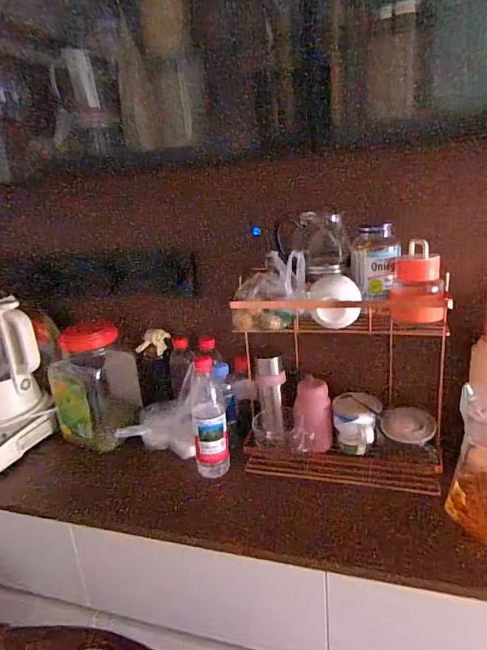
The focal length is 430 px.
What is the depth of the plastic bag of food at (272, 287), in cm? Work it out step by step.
Endpoints: (270, 251), (270, 332)
Real size ≈ 13.9 cm
Size in pixels = 332 − 251 = 81 px
Depth = focal length × real size / size in pixels = 430 × 13.9 / 81 = 73.8 cm
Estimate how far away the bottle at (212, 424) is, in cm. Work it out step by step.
Endpoints: (202, 355), (215, 478)
Real size ≈ 23.1 cm
Size in pixels = √((215 − 202)² + (478 − 355)²) = 124 px
Depth = focal length × real size / size in pixels = 430 × 23.1 / 124 = 80.1 cm
